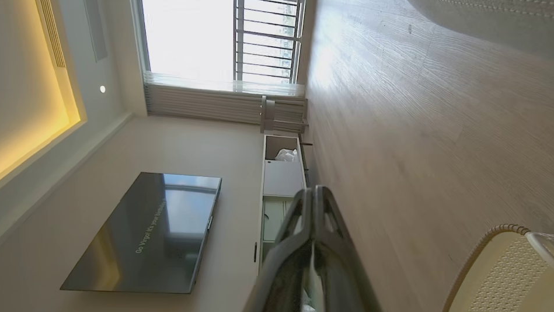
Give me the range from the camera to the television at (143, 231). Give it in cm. 210.3 cm
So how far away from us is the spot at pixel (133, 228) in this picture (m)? 2.123 m
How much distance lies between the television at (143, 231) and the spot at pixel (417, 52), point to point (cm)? 200.8 cm
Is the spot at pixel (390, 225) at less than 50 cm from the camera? No
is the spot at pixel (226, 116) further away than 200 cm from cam Yes
